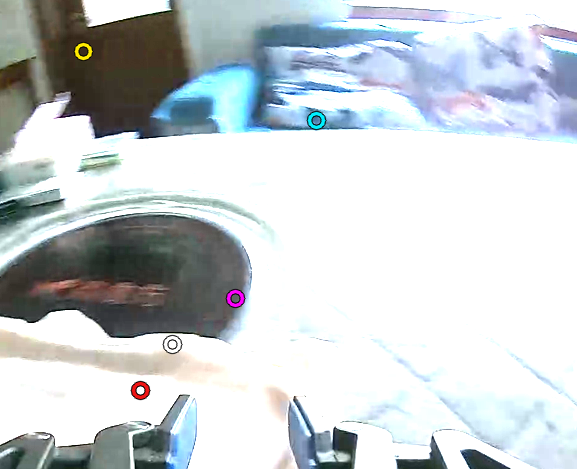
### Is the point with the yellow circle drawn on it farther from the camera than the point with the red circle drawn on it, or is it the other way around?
point with the yellow circle drawn on it

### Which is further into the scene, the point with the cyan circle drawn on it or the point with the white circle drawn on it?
point with the cyan circle drawn on it

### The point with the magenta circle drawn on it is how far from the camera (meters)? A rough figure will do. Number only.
0.29

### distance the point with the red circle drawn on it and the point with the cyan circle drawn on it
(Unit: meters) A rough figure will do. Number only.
1.55

